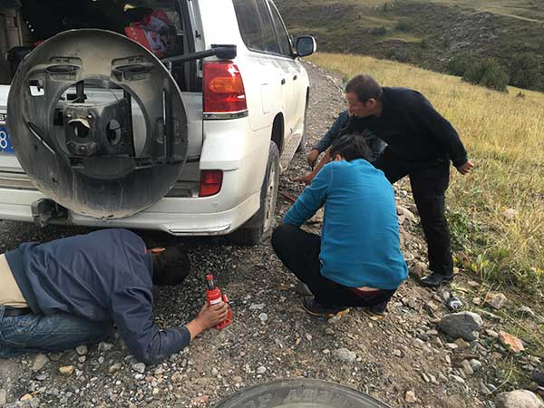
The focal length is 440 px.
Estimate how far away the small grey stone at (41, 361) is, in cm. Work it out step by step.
Edges: (45, 354), (32, 370)
Physical size ≈ 10.7 cm
Size in pixels = √((45 − 32)² + (370 − 354)²) = 21 px
Depth = focal length × physical size / size in pixels = 440 × 10.7 / 21 = 224.2 cm
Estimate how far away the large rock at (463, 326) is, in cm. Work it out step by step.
Edges: (439, 321), (481, 328)
Physical size ≈ 27.5 cm
Size in pixels = √((481 − 439)² + (328 − 321)²) = 43 px
Depth = focal length × physical size / size in pixels = 440 × 27.5 / 43 = 281.4 cm
